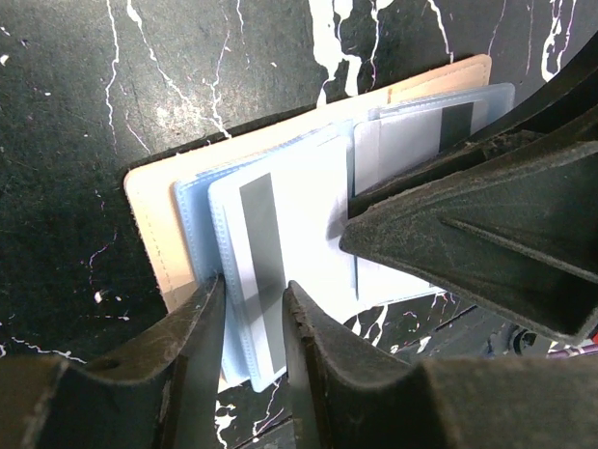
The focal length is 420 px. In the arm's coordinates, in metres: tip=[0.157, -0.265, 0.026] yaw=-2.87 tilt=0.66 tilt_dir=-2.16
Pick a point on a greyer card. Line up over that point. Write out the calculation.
Greyer card: at (421, 133)
Spot straight below the gripper: (251, 285)
Offset right in the picture: about 0.072 m
Offset up in the picture: about 0.046 m
Picture right, in the arm's axes = (cos(yaw), sin(yaw)) = (cos(-2.87), sin(-2.87)) = (-0.963, -0.268)
Picture up, in the arm's axes = (-sin(yaw), cos(yaw)) = (0.268, -0.963)
Move = offset right * picture right + offset up * picture up = 0.072 * (-0.963, -0.268) + 0.046 * (0.268, -0.963) = (-0.057, -0.064) m
Target = tip + move = (0.157, -0.265) + (-0.057, -0.064) = (0.100, -0.329) m
Length of the move = sqrt((-0.057)^2 + (-0.064)^2) = 0.086 m
Lined up before the move (within 0.02 m)? 0.086 >= 0.02, so no
